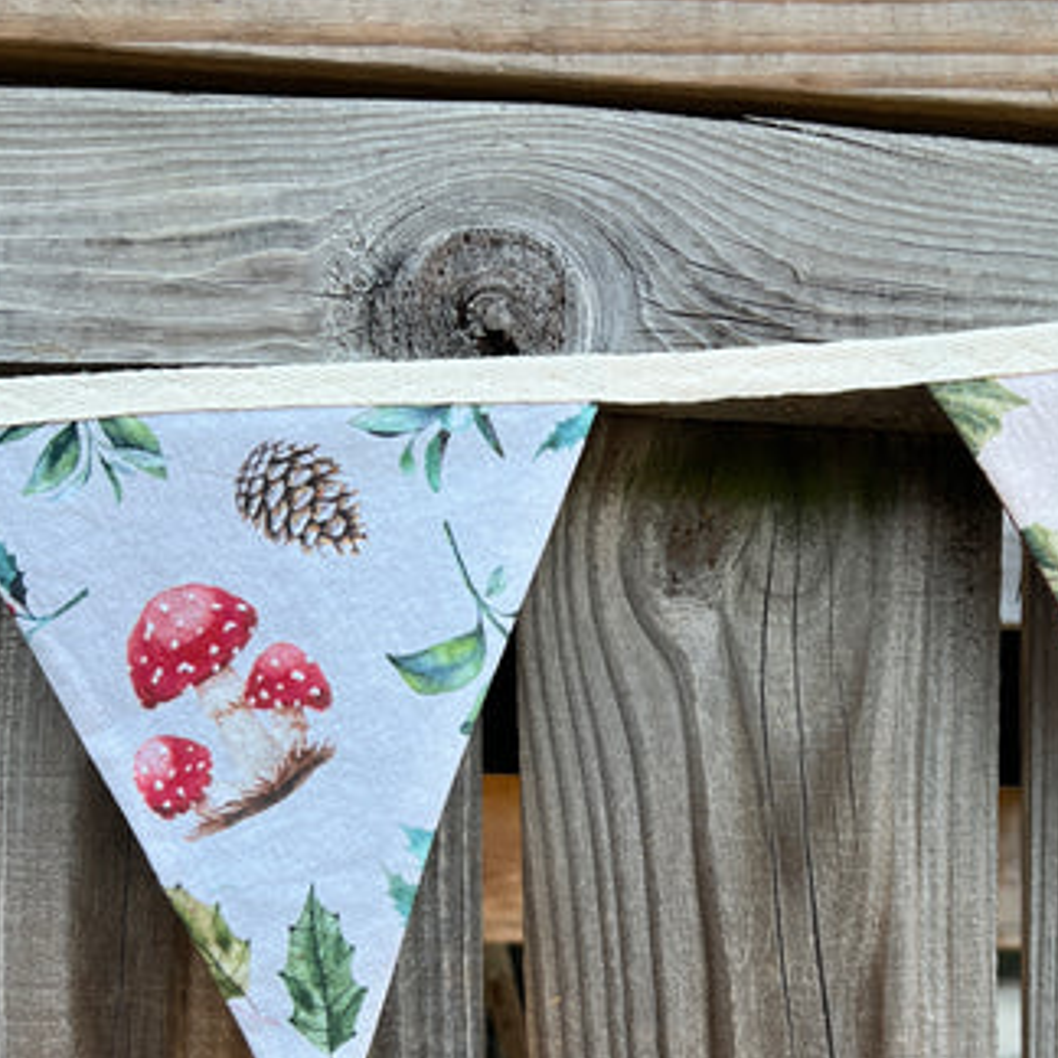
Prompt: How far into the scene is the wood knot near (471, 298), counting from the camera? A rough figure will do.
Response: 82 centimetres

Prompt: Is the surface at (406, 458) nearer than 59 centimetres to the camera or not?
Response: no

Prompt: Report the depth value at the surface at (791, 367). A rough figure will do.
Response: 82 centimetres

